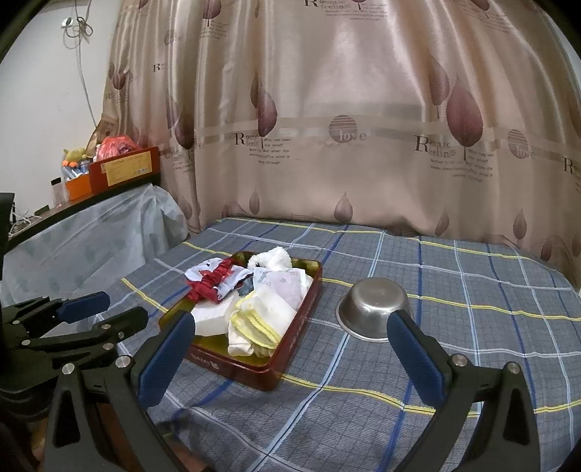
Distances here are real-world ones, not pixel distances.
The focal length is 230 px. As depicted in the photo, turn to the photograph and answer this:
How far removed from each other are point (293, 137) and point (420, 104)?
13.88 inches

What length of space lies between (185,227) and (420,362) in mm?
1072

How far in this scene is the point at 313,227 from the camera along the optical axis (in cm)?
65.8

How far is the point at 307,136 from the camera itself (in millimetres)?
582

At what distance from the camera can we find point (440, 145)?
1.356 feet

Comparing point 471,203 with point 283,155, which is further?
point 283,155

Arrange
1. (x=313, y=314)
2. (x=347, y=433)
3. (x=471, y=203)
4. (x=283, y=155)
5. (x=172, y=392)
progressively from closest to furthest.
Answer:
1. (x=347, y=433)
2. (x=172, y=392)
3. (x=313, y=314)
4. (x=471, y=203)
5. (x=283, y=155)

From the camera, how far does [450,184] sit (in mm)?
448

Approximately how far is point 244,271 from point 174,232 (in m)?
0.802

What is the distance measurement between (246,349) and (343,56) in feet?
2.190

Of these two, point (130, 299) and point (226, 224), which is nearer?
point (130, 299)

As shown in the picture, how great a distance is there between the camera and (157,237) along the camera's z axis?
0.908 m

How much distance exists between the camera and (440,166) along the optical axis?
441 millimetres

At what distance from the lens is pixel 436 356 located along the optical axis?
65mm

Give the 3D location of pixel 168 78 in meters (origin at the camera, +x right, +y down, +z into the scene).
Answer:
(-0.436, -0.569, 0.589)

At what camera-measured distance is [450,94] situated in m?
0.329

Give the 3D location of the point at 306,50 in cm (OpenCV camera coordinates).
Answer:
(4.3, -50.7, 47.4)

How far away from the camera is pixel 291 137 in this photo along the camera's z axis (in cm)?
59.3

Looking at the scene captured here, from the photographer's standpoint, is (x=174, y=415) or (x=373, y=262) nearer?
(x=174, y=415)

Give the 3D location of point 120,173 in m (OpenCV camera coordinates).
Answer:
(-0.706, -0.268, 0.734)

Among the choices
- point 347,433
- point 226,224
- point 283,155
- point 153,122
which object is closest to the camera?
point 347,433

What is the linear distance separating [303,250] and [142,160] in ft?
2.742

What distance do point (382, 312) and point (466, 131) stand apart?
43.1cm
